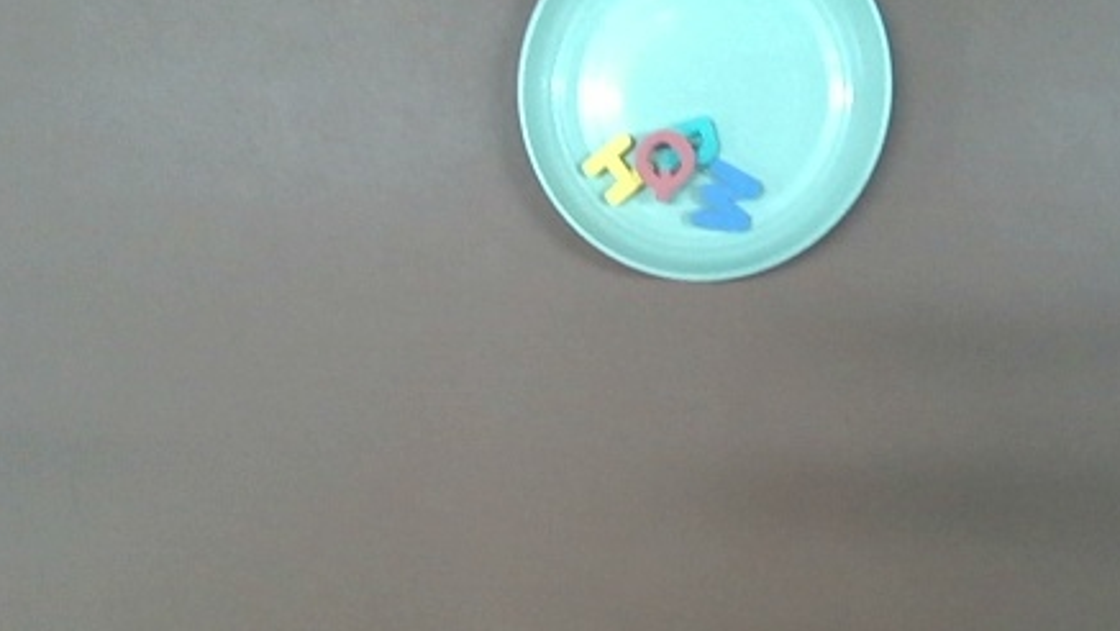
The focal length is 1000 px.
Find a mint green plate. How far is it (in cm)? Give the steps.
Location: (716, 6)
Endpoints: (518, 85), (890, 85)
Size in the image = 890 - 518 = 372 px
Physical size: about 19.9 cm
Distance from the camera = focal length * physical size / size in the image = 1000 * 19.9 / 372 = 53.5 cm
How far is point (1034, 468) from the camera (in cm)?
59.2
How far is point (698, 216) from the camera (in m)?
0.564
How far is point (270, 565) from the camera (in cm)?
62.3
